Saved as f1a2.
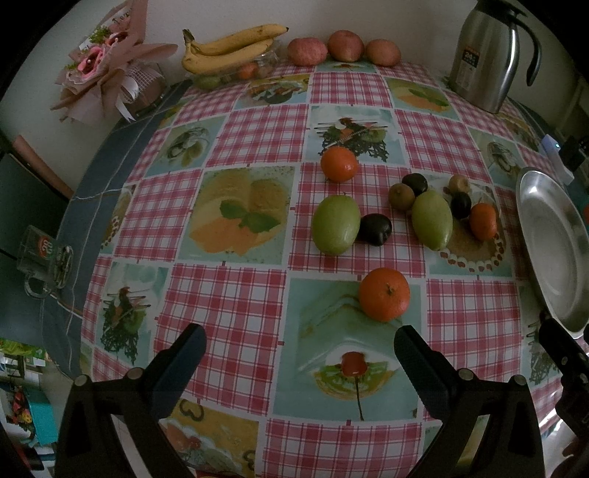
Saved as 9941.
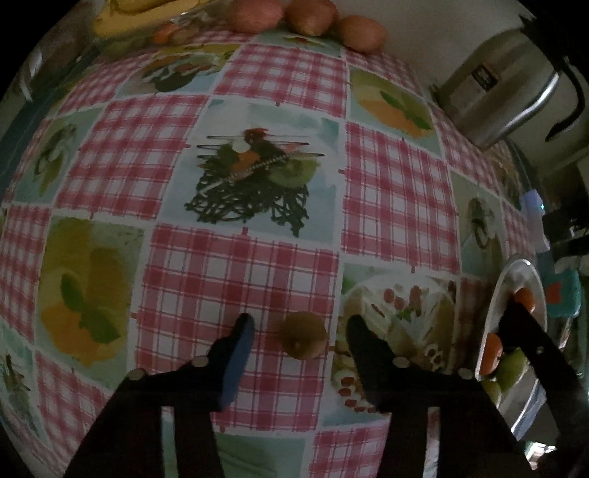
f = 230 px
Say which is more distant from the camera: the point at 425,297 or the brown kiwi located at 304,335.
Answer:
the point at 425,297
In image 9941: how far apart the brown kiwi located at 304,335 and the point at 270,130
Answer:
approximately 151mm
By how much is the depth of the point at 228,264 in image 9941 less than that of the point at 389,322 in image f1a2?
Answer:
38mm
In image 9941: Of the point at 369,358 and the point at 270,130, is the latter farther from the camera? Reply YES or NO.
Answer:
YES
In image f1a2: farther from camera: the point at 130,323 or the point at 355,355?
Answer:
the point at 130,323
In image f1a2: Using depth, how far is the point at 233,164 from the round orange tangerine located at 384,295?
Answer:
approximately 223mm
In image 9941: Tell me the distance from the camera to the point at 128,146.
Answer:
approximately 131mm
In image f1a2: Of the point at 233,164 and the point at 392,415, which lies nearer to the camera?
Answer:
the point at 392,415
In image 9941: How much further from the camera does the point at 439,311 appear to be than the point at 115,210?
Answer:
approximately 37mm
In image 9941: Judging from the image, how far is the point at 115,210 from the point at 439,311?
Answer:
approximately 264mm
